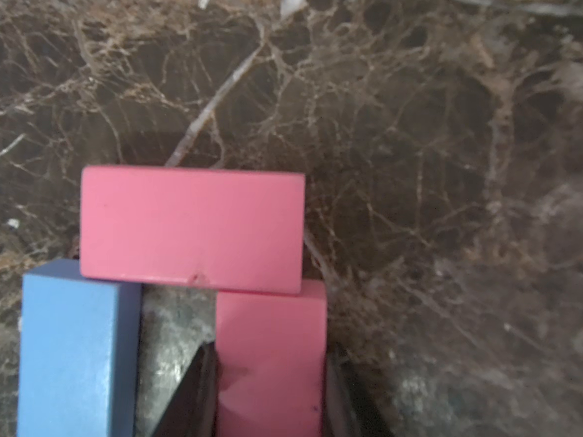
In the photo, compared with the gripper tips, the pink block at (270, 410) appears lower.
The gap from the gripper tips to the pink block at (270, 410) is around 1.2 cm.
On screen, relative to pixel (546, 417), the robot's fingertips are higher.
